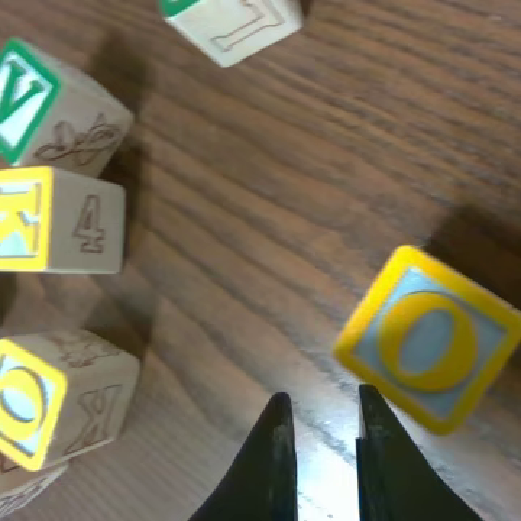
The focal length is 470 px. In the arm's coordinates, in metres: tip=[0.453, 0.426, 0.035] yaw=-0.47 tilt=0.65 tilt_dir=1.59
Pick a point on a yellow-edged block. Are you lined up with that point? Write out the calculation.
Yellow-edged block: pixel (60, 378)
Going straight down, the gripper lands at: (356, 401)
Offset right in the picture ~ -0.075 m
Offset up in the picture ~ 0.007 m
Picture right, in the arm's axes = (cos(yaw), sin(yaw)) = (cos(-0.47), sin(-0.47)) = (0.892, -0.453)
Picture up, in the arm's axes = (-sin(yaw), cos(yaw)) = (0.453, 0.892)
Move = offset right * picture right + offset up * picture up = -0.075 * (0.892, -0.453) + 0.007 * (0.453, 0.892) = (-0.064, 0.040) m
New position = tip + move = (0.453, 0.426) + (-0.064, 0.040) = (0.389, 0.466) m
Distance to move = sqrt((-0.064)**2 + 0.040**2) = 0.075 m
Lined up (within 0.02 m)? 0.075 >= 0.02, so no
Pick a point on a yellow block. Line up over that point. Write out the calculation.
Yellow block: pixel (18, 188)
Going straight down, the gripper lands at: (356, 401)
Offset right in the picture ~ -0.093 m
Offset up in the picture ~ 0.061 m
Picture right, in the arm's axes = (cos(yaw), sin(yaw)) = (cos(-0.47), sin(-0.47)) = (0.892, -0.453)
Picture up, in the arm's axes = (-sin(yaw), cos(yaw)) = (0.453, 0.892)
Move = offset right * picture right + offset up * picture up = -0.093 * (0.892, -0.453) + 0.061 * (0.453, 0.892) = (-0.055, 0.097) m
New position = tip + move = (0.453, 0.426) + (-0.055, 0.097) = (0.398, 0.523) m
Distance to move = sqrt((-0.055)**2 + 0.097**2) = 0.112 m
Lined up before the move (within 0.02 m)? 0.112 >= 0.02, so no
